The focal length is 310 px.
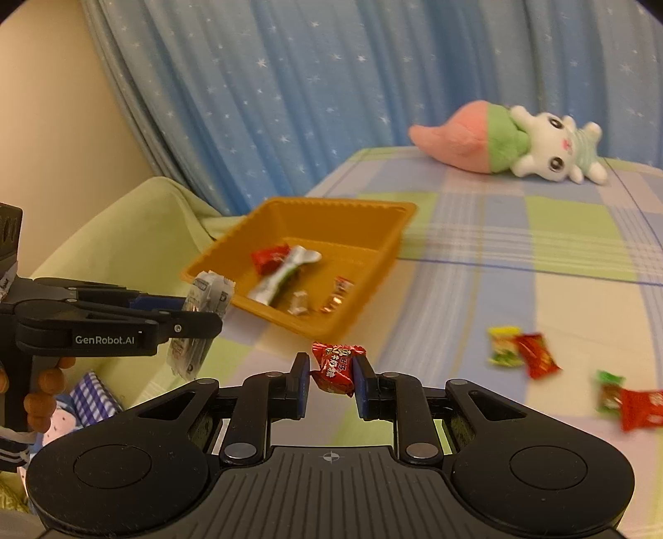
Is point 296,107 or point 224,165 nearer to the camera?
point 296,107

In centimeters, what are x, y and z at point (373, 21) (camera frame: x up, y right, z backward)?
(64.4, 10.3, -54.2)

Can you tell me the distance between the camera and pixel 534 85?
0.46 m

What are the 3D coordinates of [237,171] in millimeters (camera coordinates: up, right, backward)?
(455, -366, -1125)

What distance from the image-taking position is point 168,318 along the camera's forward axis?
18.0 cm

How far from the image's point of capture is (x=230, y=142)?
1.04 metres

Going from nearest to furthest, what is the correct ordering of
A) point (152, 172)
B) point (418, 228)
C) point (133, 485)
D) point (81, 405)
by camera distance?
point (133, 485), point (418, 228), point (81, 405), point (152, 172)

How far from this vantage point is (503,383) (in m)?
0.23

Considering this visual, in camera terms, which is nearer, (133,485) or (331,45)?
(133,485)

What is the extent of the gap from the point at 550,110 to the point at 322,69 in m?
0.59

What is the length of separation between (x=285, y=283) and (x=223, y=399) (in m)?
0.32

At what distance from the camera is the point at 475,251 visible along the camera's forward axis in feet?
1.19

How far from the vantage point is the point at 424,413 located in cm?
7.2

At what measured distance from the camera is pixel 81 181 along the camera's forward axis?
0.98 m

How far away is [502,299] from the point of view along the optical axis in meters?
0.30

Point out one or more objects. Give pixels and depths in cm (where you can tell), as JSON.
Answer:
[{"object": "green-topped candy", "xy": [609, 391]}, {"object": "checked blue-green-cream tablecloth", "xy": [538, 257], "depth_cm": 31.8}, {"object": "yellow-green candy", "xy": [503, 346], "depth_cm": 24.7}, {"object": "small red twist-wrapped candy", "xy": [334, 367], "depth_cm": 13.8}, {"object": "red flat packet", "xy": [642, 408]}]

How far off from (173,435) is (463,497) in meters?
0.06

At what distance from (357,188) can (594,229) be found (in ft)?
1.43
